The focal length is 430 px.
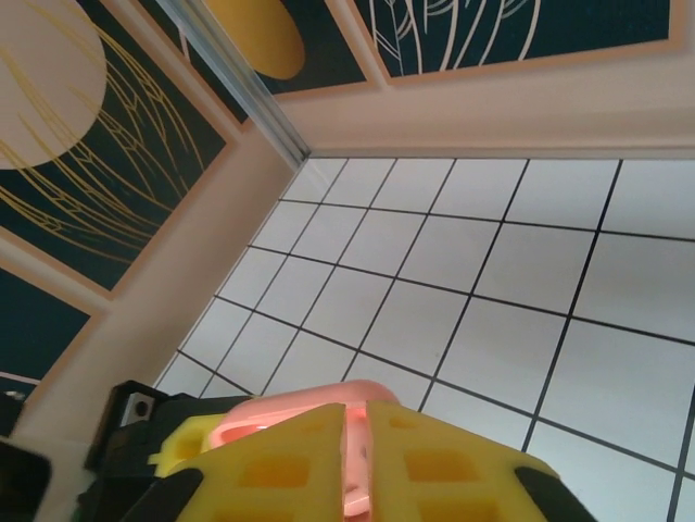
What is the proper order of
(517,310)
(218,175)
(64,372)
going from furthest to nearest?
(218,175) > (64,372) > (517,310)

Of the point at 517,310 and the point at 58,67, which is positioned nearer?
the point at 517,310

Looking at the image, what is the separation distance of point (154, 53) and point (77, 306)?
386mm

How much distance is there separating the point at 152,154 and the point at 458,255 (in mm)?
481

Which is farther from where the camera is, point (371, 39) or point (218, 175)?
point (218, 175)

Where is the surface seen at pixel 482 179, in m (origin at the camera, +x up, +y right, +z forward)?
(0.109, 0.173, 0.548)

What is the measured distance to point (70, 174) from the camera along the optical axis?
57.8 cm

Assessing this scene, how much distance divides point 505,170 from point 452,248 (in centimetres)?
12.7

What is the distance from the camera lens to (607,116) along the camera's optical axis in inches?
18.40

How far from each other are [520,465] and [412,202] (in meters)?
0.541

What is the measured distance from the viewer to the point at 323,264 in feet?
1.991

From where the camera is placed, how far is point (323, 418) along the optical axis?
0.081m

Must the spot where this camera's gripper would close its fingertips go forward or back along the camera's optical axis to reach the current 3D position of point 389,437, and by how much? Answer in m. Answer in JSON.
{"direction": "back", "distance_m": 0.020}

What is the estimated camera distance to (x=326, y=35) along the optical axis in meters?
0.574

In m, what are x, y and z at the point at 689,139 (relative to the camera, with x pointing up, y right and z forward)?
(0.129, 0.351, 0.436)

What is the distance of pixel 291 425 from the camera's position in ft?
0.256

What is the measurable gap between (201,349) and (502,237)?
446 millimetres

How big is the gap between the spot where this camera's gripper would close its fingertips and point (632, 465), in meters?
0.326

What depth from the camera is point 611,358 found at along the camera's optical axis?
362 mm

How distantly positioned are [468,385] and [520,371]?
0.163 ft

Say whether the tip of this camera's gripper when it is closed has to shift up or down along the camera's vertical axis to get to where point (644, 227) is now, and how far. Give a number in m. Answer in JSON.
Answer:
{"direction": "up", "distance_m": 0.071}

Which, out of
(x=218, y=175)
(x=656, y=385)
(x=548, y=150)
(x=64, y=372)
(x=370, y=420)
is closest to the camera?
(x=370, y=420)

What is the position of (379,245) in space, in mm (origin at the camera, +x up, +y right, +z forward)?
(27, 43, 574)

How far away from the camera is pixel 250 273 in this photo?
679mm

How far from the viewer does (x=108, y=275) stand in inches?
24.89

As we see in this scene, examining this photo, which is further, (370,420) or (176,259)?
(176,259)

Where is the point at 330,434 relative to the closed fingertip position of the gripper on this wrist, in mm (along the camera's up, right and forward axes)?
(5, -5, -19)
